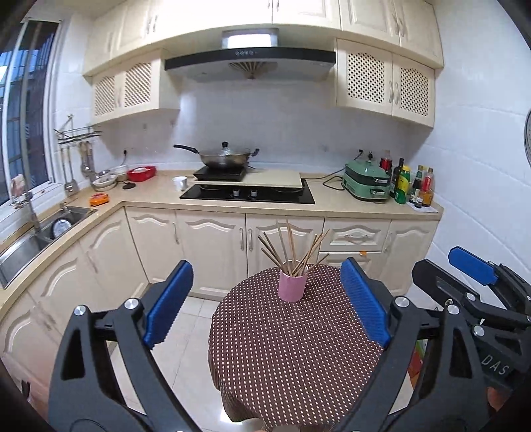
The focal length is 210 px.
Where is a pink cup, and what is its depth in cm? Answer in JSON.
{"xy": [292, 287], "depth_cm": 54.3}
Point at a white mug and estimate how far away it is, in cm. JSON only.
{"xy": [179, 182], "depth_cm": 116.8}
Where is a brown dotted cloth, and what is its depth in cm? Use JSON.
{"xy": [297, 363], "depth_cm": 37.6}
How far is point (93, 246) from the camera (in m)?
0.783
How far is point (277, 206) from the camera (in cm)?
101.7
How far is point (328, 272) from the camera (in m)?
0.689
